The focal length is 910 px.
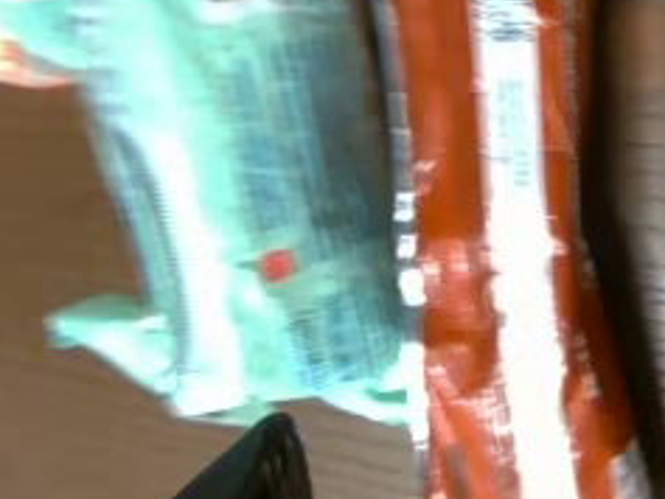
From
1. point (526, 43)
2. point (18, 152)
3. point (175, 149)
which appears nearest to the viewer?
point (526, 43)

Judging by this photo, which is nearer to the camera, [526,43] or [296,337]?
[526,43]

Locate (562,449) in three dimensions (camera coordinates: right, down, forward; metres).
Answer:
(0.041, 0.036, 0.163)

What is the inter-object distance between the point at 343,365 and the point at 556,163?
0.058 m

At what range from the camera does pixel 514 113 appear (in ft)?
0.480

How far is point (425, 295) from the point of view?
0.165 m

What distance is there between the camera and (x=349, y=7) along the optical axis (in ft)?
0.543

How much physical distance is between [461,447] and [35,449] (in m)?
0.143

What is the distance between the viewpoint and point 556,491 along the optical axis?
0.550ft

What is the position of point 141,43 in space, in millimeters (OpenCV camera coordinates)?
(-31, -35, 160)

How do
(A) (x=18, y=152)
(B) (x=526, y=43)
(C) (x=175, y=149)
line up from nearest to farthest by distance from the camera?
(B) (x=526, y=43) → (C) (x=175, y=149) → (A) (x=18, y=152)

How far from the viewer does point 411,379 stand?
0.575 feet

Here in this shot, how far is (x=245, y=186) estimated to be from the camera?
16.3cm

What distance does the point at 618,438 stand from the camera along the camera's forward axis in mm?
161

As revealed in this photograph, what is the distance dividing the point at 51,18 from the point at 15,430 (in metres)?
0.140

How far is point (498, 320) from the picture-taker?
15.9 centimetres

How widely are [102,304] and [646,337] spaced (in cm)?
10.6

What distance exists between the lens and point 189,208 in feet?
0.541

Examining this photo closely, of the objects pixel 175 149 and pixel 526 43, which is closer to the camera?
pixel 526 43

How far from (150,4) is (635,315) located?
10.5 cm

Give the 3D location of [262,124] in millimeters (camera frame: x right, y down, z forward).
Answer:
(-11, -22, 162)

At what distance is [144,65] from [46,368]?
12.5 centimetres
